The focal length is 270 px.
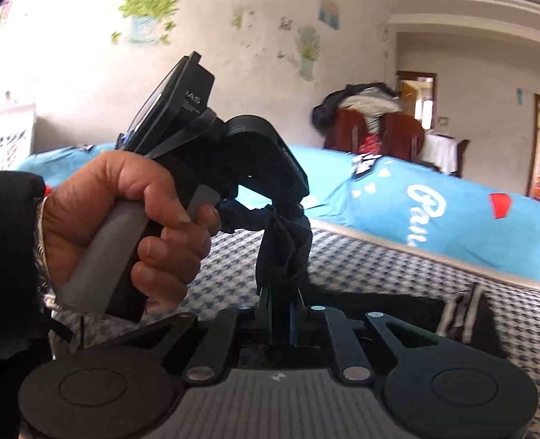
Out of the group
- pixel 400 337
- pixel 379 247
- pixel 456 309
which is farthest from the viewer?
pixel 379 247

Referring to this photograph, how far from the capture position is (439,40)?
289.8cm

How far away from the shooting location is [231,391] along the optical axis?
1.90 inches

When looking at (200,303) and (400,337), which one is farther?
(200,303)

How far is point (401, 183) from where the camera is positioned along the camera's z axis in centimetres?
51.7

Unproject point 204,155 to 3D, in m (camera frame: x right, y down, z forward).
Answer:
(-0.044, -0.043, 0.170)

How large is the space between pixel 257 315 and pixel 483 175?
4.311 metres

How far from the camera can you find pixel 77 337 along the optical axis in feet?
0.713

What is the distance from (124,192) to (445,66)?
15.584 feet

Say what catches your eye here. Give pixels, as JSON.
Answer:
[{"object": "black garment", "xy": [286, 242]}]

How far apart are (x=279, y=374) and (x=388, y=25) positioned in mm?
3860

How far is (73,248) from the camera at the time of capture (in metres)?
0.106

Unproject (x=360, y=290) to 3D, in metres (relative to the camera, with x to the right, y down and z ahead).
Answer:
(0.130, 0.102, 0.360)

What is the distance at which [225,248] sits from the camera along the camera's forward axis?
1.558 feet

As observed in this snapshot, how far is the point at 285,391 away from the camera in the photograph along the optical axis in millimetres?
49

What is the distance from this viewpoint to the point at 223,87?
1.384 m

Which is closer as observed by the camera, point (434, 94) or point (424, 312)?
point (424, 312)

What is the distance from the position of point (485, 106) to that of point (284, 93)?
3.410 m
